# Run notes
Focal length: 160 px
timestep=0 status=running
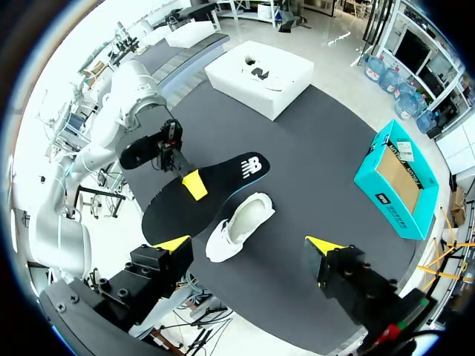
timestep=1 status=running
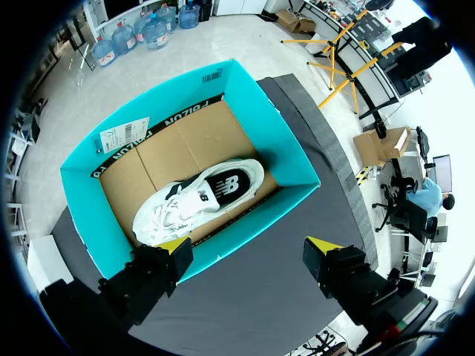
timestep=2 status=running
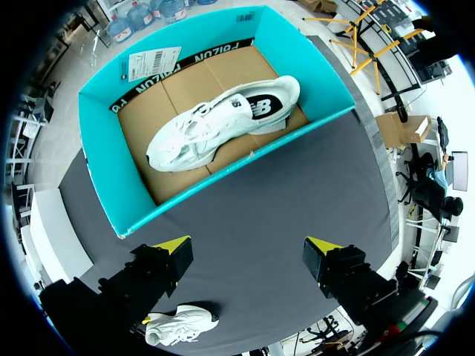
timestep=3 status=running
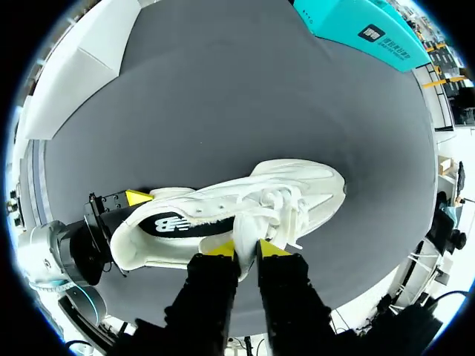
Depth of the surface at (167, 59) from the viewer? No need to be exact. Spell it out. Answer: eighteen centimetres
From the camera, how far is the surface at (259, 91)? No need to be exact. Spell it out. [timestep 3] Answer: twenty centimetres
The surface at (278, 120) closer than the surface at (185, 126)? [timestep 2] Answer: no
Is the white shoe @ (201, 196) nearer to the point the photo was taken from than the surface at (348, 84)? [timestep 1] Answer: yes
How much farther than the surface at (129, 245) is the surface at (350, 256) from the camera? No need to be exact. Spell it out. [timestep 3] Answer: thirteen centimetres
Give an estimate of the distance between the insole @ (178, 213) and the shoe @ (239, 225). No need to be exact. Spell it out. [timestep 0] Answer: twenty-six centimetres
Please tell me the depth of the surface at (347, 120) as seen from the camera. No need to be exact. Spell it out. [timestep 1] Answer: one hundred fifty-four centimetres
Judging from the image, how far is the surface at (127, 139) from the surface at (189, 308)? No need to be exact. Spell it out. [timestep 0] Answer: one hundred sixty-three centimetres
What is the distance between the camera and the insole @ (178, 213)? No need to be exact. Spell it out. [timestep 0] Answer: twenty centimetres
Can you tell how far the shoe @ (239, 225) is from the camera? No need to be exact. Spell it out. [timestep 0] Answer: forty-four centimetres
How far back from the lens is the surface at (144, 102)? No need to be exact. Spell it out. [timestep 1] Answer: nineteen centimetres
